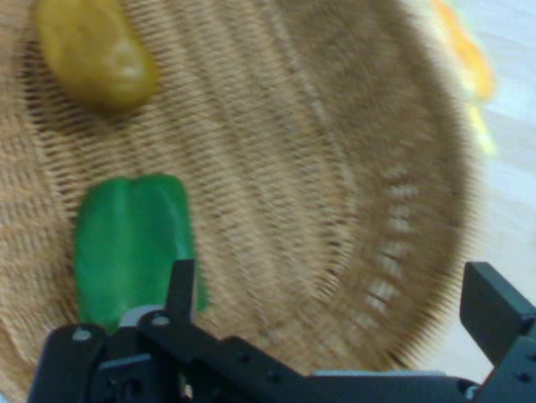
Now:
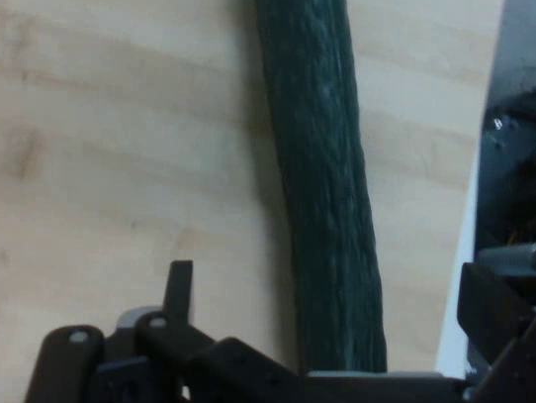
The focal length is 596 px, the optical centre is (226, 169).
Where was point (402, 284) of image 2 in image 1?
out of view
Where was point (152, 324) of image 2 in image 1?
on the gripper
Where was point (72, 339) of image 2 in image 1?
on the gripper
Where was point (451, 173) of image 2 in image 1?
out of view
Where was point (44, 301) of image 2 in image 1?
out of view
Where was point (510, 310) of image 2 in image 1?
on the gripper
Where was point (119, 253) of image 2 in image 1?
out of view
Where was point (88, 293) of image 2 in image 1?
out of view
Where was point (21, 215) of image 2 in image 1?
out of view
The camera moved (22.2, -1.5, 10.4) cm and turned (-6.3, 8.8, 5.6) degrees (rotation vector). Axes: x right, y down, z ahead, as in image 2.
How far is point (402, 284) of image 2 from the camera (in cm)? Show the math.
Match in image 1: out of view, so can't triangulate
Estimated depth ≈ 27.1 cm
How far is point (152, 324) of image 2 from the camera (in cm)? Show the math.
Match in image 1: it moves with the camera, so can't triangulate
Estimated depth ≈ 12.8 cm
